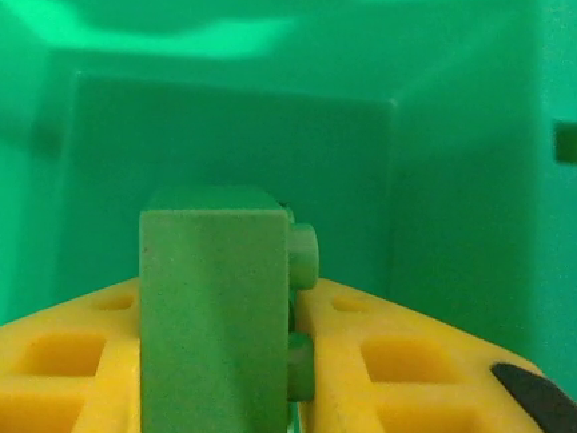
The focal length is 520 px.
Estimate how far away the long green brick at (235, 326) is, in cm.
6.7
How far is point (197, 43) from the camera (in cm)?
12.7
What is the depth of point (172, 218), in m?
0.07
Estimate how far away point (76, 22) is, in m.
0.12
